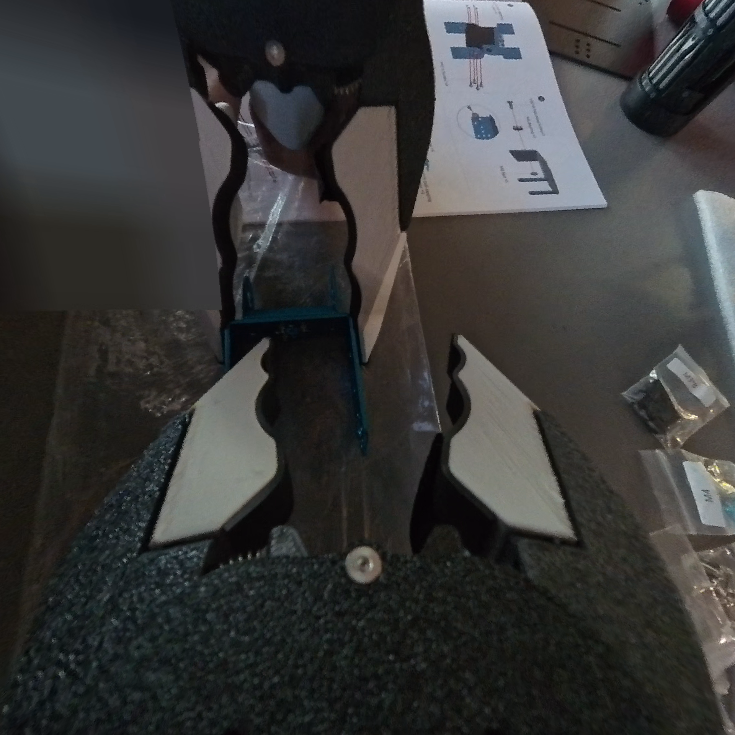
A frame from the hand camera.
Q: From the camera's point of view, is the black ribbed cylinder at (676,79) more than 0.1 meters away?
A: Yes
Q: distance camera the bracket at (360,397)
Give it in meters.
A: 0.138
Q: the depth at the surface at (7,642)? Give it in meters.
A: 0.115
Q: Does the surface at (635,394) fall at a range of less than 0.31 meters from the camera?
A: Yes
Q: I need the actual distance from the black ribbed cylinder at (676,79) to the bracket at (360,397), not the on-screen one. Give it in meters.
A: 0.328
